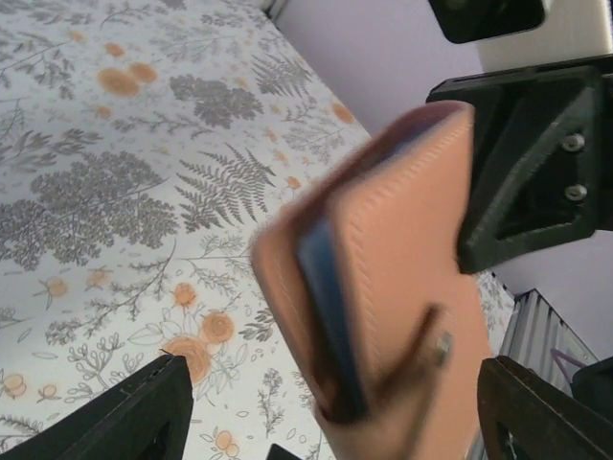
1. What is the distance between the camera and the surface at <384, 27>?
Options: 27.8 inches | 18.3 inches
27.8 inches
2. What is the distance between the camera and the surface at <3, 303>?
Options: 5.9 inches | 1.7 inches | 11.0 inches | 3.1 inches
11.0 inches
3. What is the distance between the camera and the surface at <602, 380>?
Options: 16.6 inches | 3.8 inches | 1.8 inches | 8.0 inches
16.6 inches
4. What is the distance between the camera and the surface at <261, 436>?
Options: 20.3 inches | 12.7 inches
12.7 inches
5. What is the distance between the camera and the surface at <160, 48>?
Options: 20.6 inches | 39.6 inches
20.6 inches
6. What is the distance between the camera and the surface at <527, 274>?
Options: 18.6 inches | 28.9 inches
28.9 inches
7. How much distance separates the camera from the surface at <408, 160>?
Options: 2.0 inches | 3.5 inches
3.5 inches
